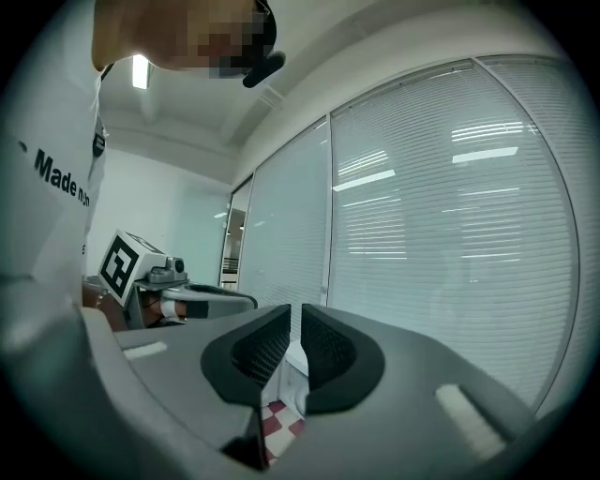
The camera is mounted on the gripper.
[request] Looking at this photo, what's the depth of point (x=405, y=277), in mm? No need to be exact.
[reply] ~481 mm
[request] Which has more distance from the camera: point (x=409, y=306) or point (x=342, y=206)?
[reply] point (x=342, y=206)
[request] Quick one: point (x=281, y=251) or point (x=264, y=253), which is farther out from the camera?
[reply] point (x=264, y=253)
